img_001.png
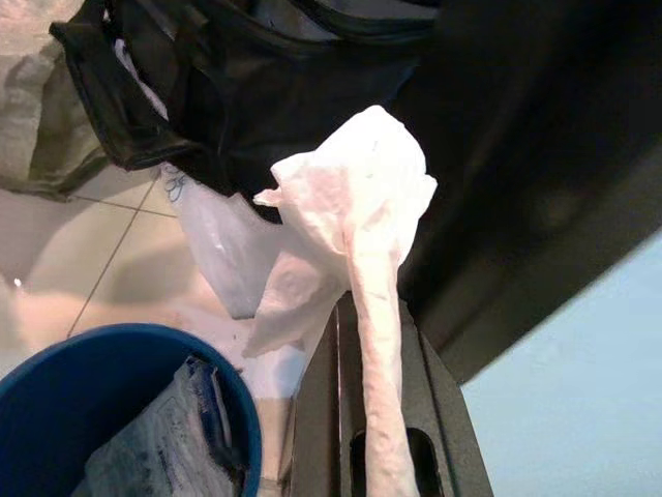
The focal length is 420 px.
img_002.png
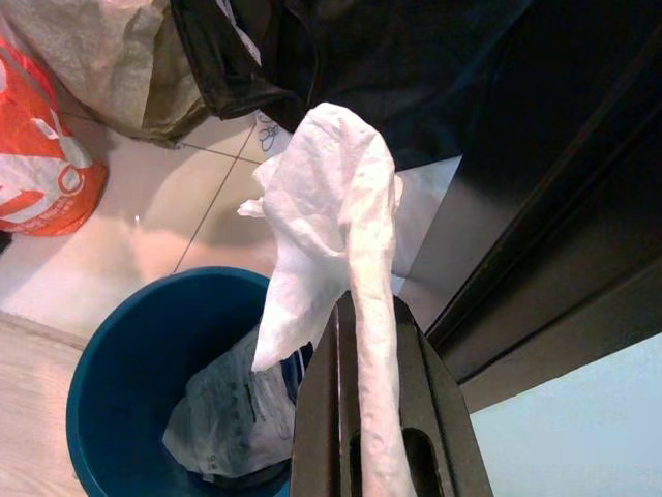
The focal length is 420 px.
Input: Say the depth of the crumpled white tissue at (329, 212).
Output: Roughly 10.9 centimeters.
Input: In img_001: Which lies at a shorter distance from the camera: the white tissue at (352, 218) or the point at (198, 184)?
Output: The white tissue at (352, 218).
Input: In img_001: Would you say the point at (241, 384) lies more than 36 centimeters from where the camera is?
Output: Yes.
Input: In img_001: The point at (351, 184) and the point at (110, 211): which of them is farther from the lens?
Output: The point at (110, 211).
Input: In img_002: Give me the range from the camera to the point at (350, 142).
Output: Roughly 9.5 centimeters.
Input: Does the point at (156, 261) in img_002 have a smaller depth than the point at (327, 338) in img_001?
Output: No.
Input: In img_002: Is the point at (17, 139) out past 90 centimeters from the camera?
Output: No.
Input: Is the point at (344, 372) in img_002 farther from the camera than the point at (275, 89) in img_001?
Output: No.
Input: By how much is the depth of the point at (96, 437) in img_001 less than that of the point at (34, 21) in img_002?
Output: 11.1 centimeters.
